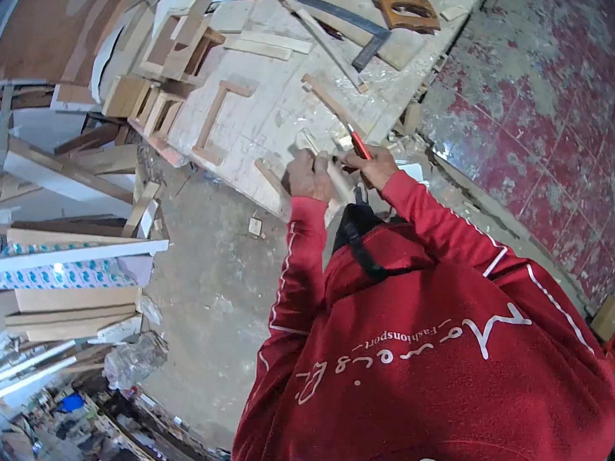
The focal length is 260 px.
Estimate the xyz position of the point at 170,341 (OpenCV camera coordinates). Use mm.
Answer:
(-1281, 1003, 2032)

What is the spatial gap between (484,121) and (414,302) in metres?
1.057

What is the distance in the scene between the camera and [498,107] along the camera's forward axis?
84.1 centimetres

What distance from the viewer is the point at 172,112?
1.942 ft

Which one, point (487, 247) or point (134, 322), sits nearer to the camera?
point (487, 247)

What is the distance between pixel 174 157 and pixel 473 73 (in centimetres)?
125.0

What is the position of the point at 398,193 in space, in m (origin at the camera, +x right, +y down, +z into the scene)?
(0.145, -0.060, 0.399)

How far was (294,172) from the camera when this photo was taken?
42.5 cm

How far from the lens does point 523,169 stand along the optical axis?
0.891m

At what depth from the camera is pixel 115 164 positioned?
1.637 meters

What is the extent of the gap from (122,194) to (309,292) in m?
1.954

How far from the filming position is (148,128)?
22.00 inches

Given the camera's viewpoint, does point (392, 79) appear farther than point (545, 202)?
No

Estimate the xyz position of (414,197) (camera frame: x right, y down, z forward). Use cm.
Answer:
(16.3, -5.2, 37.5)

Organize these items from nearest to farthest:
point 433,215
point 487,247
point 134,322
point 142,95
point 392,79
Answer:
point 487,247 < point 433,215 < point 392,79 < point 142,95 < point 134,322

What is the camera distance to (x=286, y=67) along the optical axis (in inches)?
20.13

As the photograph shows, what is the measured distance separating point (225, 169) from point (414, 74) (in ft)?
1.575

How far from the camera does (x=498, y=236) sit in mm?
1093

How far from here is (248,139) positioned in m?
0.574

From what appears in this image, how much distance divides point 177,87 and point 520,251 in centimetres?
159.9

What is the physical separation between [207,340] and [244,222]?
1.051m

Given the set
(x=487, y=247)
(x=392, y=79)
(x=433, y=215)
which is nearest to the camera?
(x=487, y=247)
